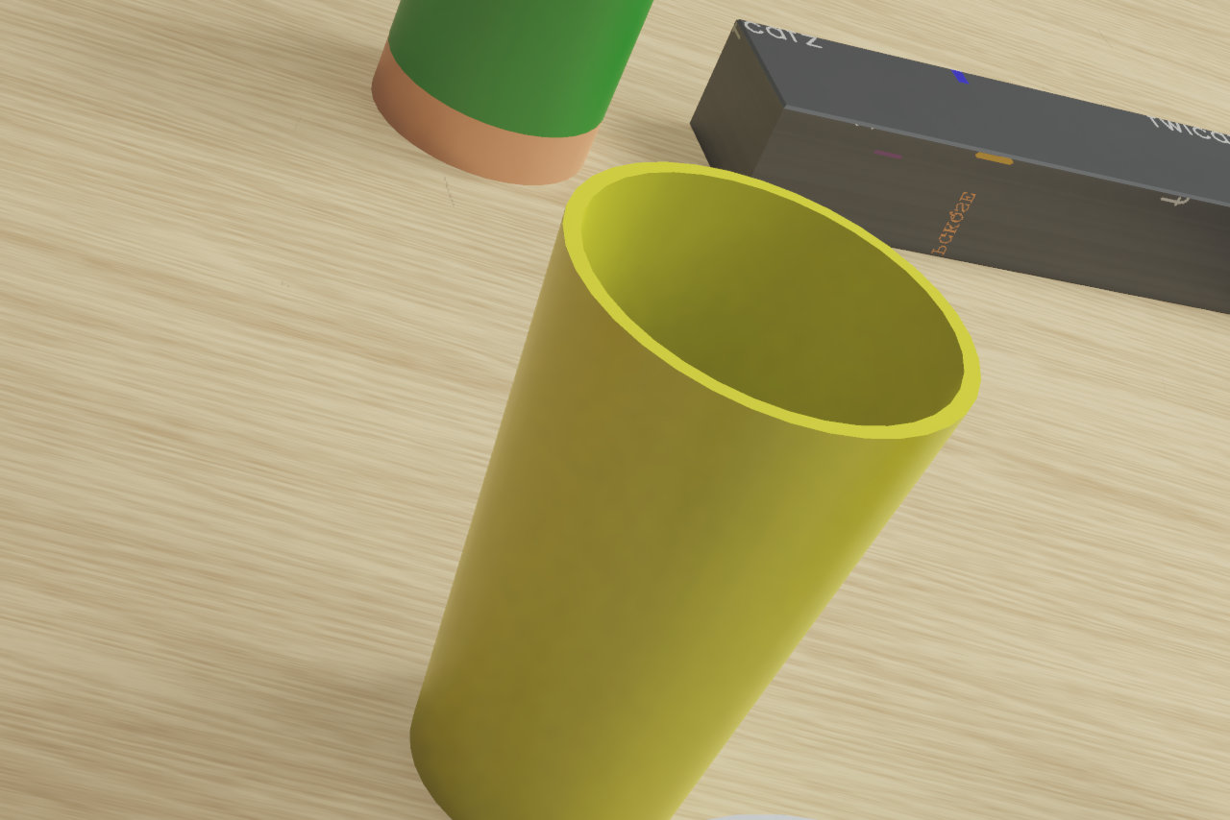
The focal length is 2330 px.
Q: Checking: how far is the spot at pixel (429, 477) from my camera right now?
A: 19.2 in
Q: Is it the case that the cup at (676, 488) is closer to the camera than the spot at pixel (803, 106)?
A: Yes
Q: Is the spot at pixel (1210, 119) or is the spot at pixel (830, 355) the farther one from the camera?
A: The spot at pixel (1210, 119)
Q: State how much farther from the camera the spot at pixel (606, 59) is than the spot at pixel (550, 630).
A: 8.2 in
